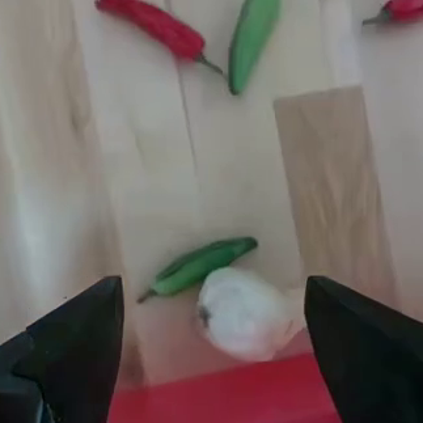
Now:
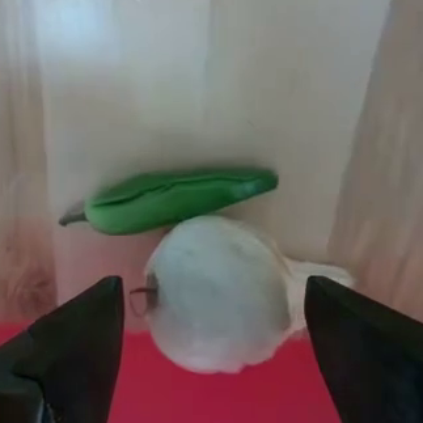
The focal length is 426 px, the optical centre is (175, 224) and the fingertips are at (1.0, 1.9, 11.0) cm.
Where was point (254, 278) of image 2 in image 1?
[261, 304]
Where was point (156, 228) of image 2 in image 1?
[197, 282]
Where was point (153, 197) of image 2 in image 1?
[190, 263]
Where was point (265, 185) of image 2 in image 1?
[251, 244]
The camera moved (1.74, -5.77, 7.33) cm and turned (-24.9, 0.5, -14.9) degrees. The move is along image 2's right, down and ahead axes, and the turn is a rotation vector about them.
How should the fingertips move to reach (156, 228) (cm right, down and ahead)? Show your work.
Match in image 1: (197, 282)
Lens distortion: small
With the camera's turn undone = (197, 282) rotated by (24.9, -0.5, 14.9) degrees = (203, 98)
Disparity in y = 98 − 228 = -130 px
Pixels from centre = 98 − 224 = -126 px
Depth = (focal length × move down − pixels from centre × move ahead) / disparity = (426 × (-5.77) − (-126) × 7.33) / (-130) = (-2458.02 − (-923.58)) / (-130) = -1534.44 / (-130) = 11.8 cm
Right of the camera = (x − centre x) × depth / focal length = (156 − 175) × 11.8 / 426 = -0.5 cm
Down from the camera = (y − centre y) × depth / focal length = (228 − 224) × 11.8 / 426 = 0.1 cm
From the fingertips = (right, down, depth) − fingertips = (-0.5, 0.1, 11.8) − (1.0, 1.9, 11.0) = (-1.5, -1.8, 0.8) cm
Is that point where the fingertips would close? maybe
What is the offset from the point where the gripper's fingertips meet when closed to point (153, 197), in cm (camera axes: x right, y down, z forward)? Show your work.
Match in image 1: (190, 263)
Lens distortion: small
With the camera's turn undone = (190, 263) rotated by (24.9, -0.5, 14.9) degrees = (201, 76)
Disparity in y = 76 − 197 = -121 px
Pixels from centre = 76 − 224 = -148 px
Depth = (focal length × move down − pixels from centre × move ahead) / disparity = (426 × (-5.77) − (-148) × 7.33) / (-121) = (-2458.02 − (-1084.84)) / (-121) = -1373.18 / (-121) = 11.3 cm
Right of the camera = (x − centre x) × depth / focal length = (153 − 175) × 11.3 / 426 = -0.6 cm
Down from the camera = (y − centre y) × depth / focal length = (197 − 224) × 11.3 / 426 = -0.7 cm
From the fingertips = (right, down, depth) − fingertips = (-0.6, -0.7, 11.3) − (1.0, 1.9, 11.0) = (-1.6, -2.6, 0.3) cm
Is that point where the fingertips would close? no
